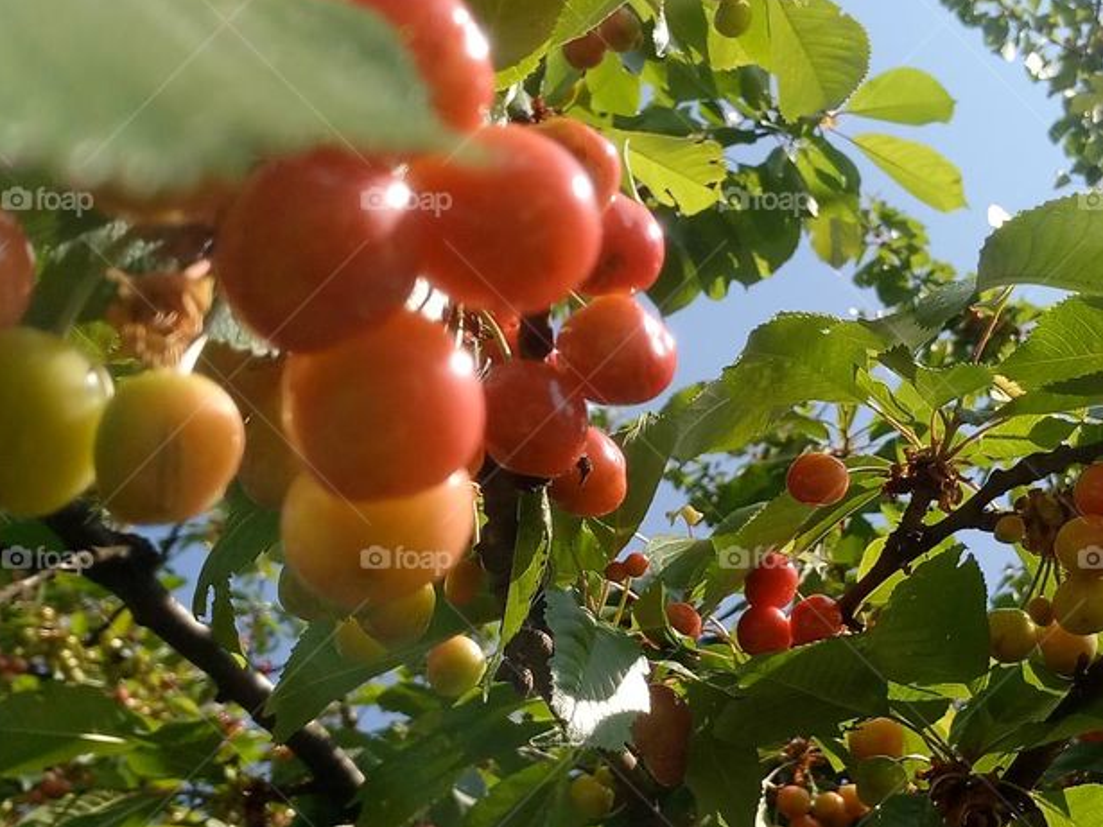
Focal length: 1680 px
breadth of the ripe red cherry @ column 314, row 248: 2.0 cm
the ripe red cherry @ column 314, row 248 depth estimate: 16.5 cm
